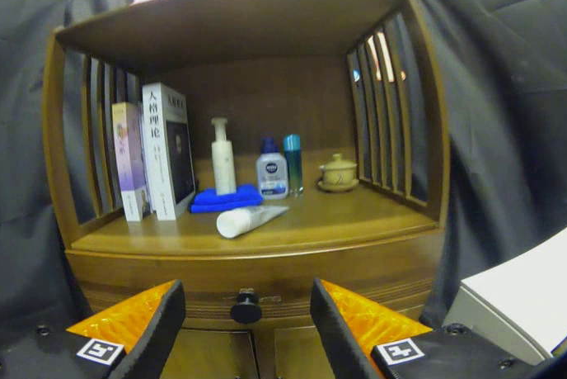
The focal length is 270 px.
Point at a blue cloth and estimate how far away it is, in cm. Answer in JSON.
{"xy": [208, 202], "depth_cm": 47.6}
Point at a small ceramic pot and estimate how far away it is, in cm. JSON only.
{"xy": [340, 169], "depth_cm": 51.3}
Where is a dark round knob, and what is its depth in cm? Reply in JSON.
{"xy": [245, 312], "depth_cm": 25.5}
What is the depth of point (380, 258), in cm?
28.2
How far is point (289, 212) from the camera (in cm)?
42.9
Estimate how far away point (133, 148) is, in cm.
43.3
